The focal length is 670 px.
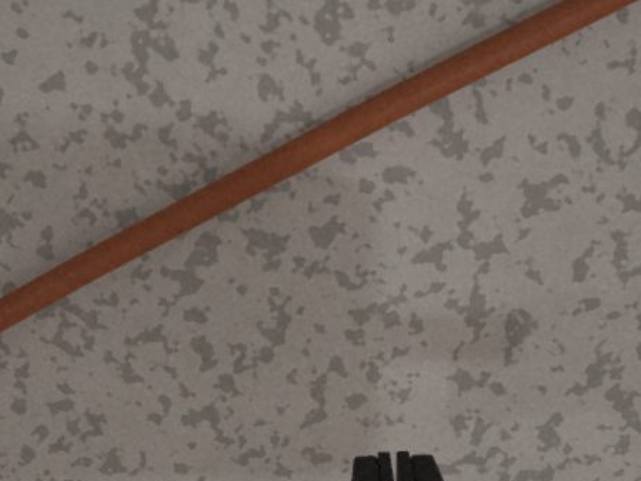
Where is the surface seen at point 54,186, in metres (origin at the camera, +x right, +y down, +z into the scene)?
(-0.051, -0.010, 0.130)

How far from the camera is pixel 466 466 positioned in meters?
0.147

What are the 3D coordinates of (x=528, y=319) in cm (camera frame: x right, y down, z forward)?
(4.3, 1.6, 13.6)

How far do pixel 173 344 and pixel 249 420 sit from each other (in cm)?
2.3

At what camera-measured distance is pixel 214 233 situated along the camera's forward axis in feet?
0.434

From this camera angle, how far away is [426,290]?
0.443 feet

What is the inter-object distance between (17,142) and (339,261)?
6.5cm

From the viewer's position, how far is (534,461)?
146 millimetres

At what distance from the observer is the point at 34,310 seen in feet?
0.434

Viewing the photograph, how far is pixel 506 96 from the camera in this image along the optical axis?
12.4 centimetres

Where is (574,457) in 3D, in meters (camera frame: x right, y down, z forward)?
(0.056, 0.048, 0.146)

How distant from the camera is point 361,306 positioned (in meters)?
0.136

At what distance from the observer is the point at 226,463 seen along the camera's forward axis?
147 mm

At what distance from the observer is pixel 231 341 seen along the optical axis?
0.139 m
